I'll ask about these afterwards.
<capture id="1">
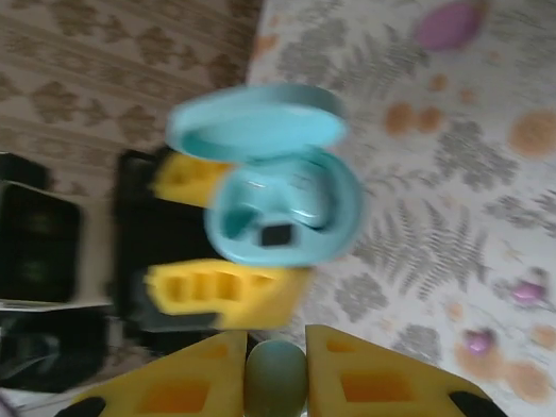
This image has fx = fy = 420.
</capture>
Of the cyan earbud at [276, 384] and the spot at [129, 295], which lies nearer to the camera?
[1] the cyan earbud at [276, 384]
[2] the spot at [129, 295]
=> [1]
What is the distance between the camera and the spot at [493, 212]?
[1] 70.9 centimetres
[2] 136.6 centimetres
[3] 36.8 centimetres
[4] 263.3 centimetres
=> [3]
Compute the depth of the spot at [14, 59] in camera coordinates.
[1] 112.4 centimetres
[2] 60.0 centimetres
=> [2]
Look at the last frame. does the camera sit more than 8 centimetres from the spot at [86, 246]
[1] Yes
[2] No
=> [1]
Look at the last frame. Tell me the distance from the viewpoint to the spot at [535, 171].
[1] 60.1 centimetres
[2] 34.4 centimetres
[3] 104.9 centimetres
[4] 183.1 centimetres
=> [2]
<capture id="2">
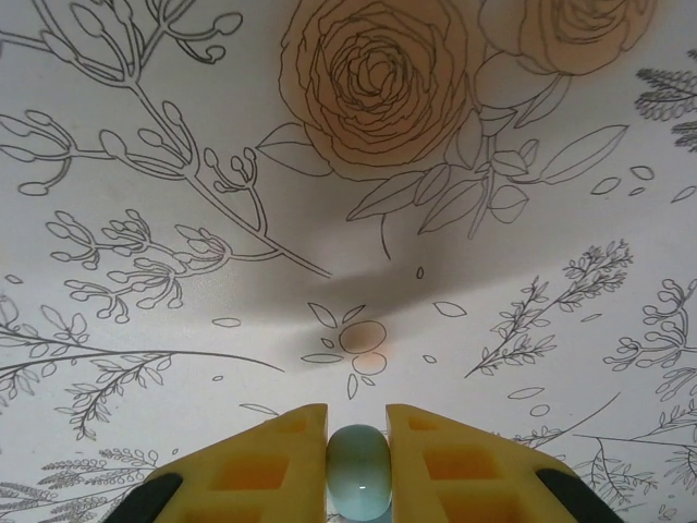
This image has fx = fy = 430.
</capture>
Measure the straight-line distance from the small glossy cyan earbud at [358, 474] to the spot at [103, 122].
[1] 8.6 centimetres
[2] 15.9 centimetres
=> [1]
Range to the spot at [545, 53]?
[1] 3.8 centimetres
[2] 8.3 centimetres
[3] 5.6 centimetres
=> [2]
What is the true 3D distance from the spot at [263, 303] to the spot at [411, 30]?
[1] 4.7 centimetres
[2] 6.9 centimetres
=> [2]
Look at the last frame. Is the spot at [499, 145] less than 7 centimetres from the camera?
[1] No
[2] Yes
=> [1]
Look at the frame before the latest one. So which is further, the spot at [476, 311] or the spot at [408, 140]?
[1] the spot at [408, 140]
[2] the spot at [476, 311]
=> [1]
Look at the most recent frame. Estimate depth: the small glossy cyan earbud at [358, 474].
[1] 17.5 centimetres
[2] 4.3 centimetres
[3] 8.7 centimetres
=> [3]
